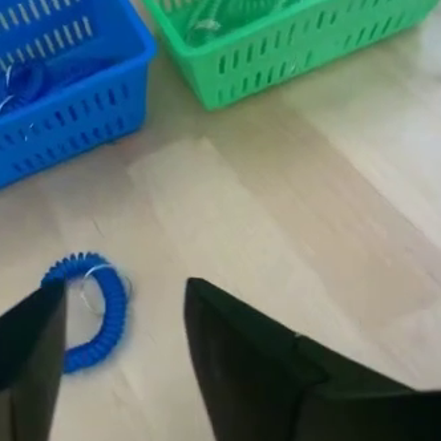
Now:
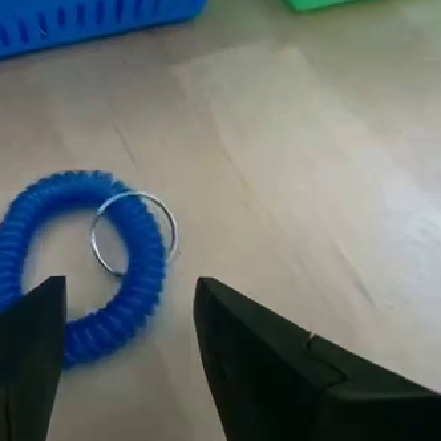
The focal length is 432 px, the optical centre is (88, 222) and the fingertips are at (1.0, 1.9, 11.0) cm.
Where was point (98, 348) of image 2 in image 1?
[88, 363]
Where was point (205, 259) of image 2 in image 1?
[150, 301]
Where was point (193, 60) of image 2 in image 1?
[140, 160]
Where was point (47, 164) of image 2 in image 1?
[53, 249]
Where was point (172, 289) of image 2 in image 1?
[131, 322]
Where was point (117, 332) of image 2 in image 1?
[100, 351]
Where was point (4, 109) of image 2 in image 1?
[26, 213]
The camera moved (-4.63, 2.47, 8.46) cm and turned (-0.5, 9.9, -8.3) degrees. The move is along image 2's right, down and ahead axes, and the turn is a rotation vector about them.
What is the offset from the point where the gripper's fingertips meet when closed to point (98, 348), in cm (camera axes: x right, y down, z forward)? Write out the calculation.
Same point in image 1: (88, 363)
Lens distortion: small
Corrected for the turn = (88, 363) rotated by (0.5, -9.9, 8.3) degrees = (-8, 355)
Shift in x = -8 - 98 = -106 px
Pixels from centre = -8 - 88 = -96 px
Depth = (focal length · move right - pixels from centre · move ahead) / shift = (432 · (-4.63) - (-96) · 8.46) / (-106) = (-2000.16 - (-812.16)) / (-106) = -1188 / (-106) = 11.2 cm
Right of the camera = (x - centre x) · depth / focal length = (98 - 88) · 11.2 / 432 = 0.3 cm
Down from the camera = (y - centre y) · depth / focal length = (348 - 222) · 11.2 / 432 = 3.3 cm
From the fingertips = (right, down, depth) - fingertips = (0.3, 3.3, 11.2) - (1.0, 1.9, 11.0) = (-0.7, 1.4, 0.2) cm
Between the fingers? maybe
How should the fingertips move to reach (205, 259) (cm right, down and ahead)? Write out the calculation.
Same point in image 1: (150, 301)
Lens distortion: small
Corrected for the turn = (150, 301) rotated by (0.5, -9.9, 8.3) degrees = (64, 299)
Shift in x = 64 - 205 = -141 px
Pixels from centre = 64 - 88 = -24 px
Depth = (focal length · move right - pixels from centre · move ahead) / shift = (432 · (-4.63) - (-24) · 8.46) / (-141) = (-2000.16 - (-203.04)) / (-141) = -1797.12 / (-141) = 12.7 cm
Right of the camera = (x - centre x) · depth / focal length = (205 - 88) · 12.7 / 432 = 3.4 cm
Down from the camera = (y - centre y) · depth / focal length = (259 - 222) · 12.7 / 432 = 1.1 cm
From the fingertips = (right, down, depth) - fingertips = (3.4, 1.1, 12.7) - (1.0, 1.9, 11.0) = (2.4, -0.8, 1.7) cm
Between the fingers? no
